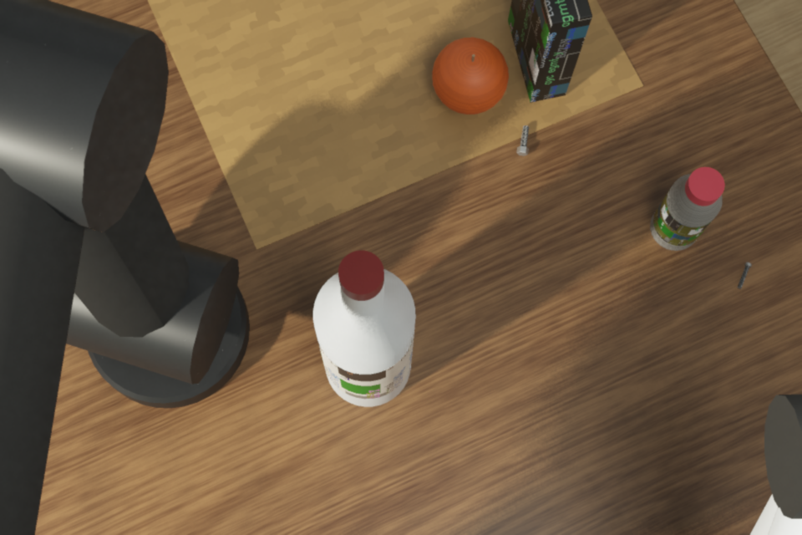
Tell me how far into the scene the surface at column 330, row 196 sits, measured from the camera. -> I'd say 1.119 m.
Tell me how far into the scene the bottle at pixel column 687, row 209 sits, measured from the camera. -> I'd say 1.022 m.
Tell me how far into the scene the bolt at pixel column 524, row 142 sits, measured from the camera. -> I'd say 1.128 m.
Tell me how far into the scene the box at pixel column 548, row 43 sits, measured from the camera. -> I'd say 1.027 m.
